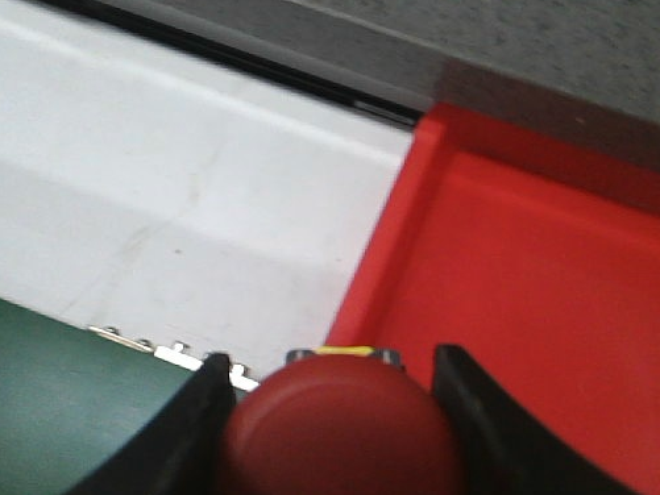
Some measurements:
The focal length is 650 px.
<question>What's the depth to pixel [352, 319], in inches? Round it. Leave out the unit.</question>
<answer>12</answer>
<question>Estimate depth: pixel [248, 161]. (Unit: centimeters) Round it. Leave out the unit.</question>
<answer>37</answer>
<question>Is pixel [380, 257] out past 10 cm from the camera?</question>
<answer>yes</answer>
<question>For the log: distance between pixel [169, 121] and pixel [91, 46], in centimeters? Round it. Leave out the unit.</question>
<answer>7</answer>
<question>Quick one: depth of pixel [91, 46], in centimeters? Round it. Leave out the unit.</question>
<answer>39</answer>
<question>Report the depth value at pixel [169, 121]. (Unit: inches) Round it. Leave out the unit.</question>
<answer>15</answer>
